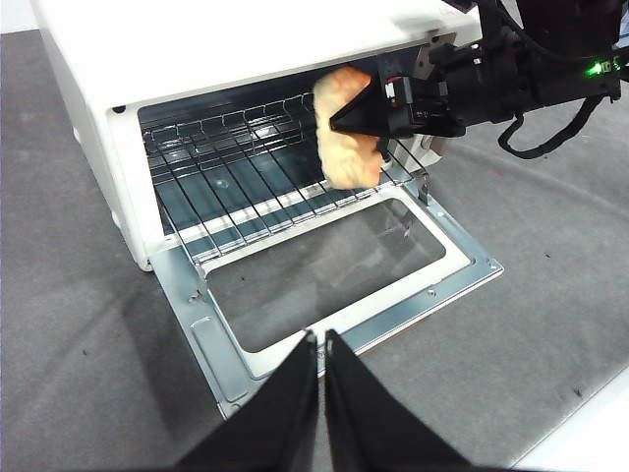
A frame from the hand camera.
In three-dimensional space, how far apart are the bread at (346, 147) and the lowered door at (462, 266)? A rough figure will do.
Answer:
16cm.
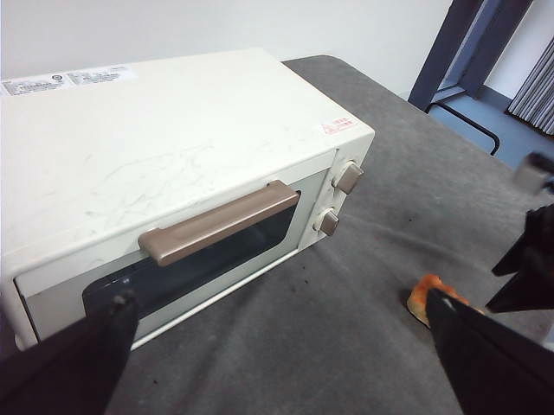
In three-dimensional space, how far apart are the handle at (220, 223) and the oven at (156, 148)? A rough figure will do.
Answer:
9cm.
